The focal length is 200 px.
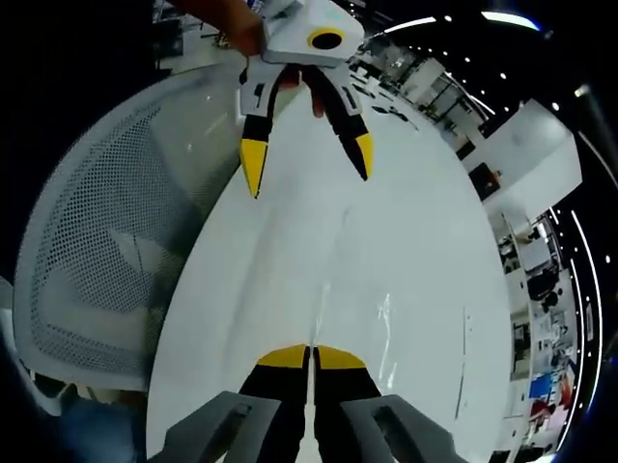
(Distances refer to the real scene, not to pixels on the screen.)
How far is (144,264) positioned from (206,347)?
0.361ft

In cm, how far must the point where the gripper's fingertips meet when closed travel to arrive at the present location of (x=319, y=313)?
12.5

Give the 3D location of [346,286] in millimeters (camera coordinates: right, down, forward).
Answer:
(51, 55, 282)

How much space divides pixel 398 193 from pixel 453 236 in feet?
0.808

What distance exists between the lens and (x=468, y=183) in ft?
3.141

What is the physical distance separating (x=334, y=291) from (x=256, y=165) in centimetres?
19.1

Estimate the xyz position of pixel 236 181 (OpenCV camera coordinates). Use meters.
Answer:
(-0.110, -0.099, 0.279)

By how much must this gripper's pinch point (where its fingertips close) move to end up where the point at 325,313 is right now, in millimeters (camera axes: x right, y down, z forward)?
(9, 28, 126)

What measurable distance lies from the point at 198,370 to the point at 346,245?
0.874ft

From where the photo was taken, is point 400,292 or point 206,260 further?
point 400,292

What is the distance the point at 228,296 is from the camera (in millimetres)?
213

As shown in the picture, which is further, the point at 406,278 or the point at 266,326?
the point at 406,278

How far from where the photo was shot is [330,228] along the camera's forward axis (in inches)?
12.37

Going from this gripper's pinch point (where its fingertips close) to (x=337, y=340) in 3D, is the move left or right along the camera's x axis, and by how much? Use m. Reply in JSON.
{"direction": "right", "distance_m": 0.024}

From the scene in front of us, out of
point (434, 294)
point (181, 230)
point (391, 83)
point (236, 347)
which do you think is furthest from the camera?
point (391, 83)

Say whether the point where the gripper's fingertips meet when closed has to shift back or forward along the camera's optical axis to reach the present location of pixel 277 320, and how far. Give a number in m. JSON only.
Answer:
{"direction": "forward", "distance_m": 0.097}

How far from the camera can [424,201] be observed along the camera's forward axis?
0.501 metres

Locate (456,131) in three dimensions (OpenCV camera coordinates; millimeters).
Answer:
(4182, -3340, 3964)

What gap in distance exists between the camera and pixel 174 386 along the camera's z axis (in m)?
0.143

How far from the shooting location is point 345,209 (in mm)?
344

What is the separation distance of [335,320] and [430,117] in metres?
6.625

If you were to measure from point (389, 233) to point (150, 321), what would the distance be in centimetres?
40.2

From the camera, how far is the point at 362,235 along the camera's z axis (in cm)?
33.6

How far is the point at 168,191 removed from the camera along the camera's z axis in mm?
187

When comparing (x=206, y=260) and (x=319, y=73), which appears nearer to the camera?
(x=319, y=73)

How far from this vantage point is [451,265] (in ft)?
1.427

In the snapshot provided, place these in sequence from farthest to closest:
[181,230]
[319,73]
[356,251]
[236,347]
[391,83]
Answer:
1. [391,83]
2. [356,251]
3. [181,230]
4. [236,347]
5. [319,73]
